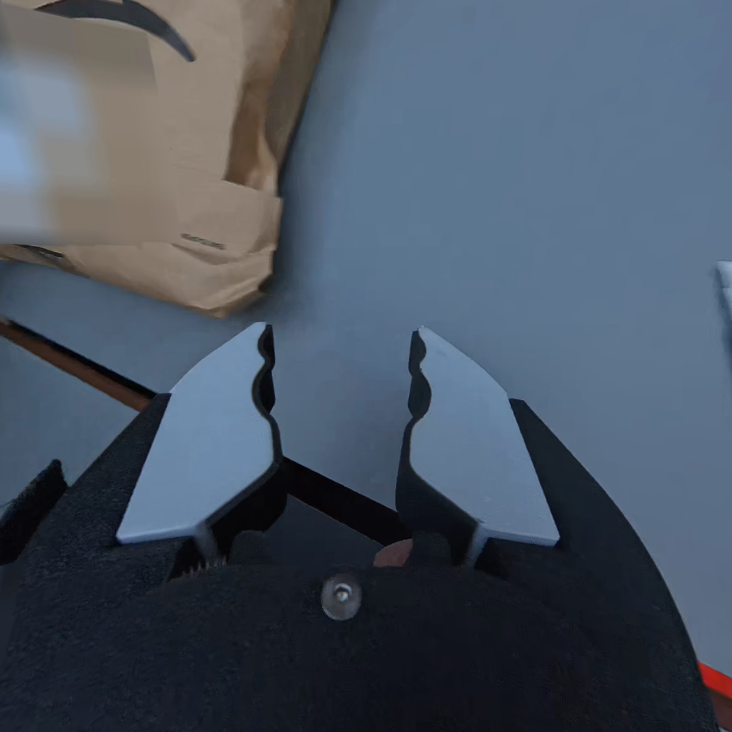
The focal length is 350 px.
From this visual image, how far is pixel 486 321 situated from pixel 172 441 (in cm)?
16.6

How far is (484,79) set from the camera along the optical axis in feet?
0.669

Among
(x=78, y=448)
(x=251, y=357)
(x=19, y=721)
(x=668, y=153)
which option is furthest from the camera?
(x=78, y=448)

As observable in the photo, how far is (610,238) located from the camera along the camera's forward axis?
178mm

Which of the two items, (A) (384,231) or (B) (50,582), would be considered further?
(A) (384,231)

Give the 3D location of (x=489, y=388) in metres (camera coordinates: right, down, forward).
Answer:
(0.033, 0.006, 0.097)

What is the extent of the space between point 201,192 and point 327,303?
9.9 cm

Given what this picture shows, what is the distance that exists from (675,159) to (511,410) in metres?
0.176

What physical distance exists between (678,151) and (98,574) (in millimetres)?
262

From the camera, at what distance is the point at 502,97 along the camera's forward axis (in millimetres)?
200

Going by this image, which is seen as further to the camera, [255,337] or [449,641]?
[255,337]

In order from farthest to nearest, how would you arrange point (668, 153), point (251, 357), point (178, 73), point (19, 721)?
point (178, 73), point (668, 153), point (251, 357), point (19, 721)

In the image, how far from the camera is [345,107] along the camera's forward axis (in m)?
0.233

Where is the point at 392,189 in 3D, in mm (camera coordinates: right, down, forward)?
(16, -112, 217)

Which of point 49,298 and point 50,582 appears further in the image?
point 49,298

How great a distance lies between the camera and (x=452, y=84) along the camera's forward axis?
0.210 m

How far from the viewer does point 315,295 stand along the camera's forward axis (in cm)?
22.9

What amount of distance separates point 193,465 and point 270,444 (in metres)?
0.016

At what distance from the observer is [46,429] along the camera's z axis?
0.301 metres

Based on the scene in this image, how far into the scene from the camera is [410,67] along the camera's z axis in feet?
0.721

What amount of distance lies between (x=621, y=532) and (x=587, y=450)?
12.6 centimetres

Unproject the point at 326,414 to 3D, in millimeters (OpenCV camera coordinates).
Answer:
(-26, 30, 219)

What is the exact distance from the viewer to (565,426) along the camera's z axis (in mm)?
178
